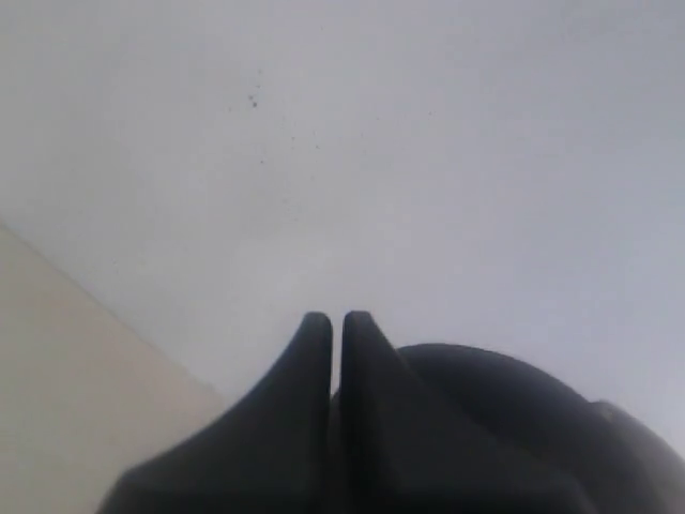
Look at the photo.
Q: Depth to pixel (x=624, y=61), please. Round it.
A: about 23 inches
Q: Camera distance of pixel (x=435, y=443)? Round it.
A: about 3 inches
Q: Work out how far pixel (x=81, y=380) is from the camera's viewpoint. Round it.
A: about 22 inches
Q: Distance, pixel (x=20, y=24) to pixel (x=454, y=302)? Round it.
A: about 23 inches
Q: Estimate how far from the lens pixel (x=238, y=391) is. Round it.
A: about 32 inches
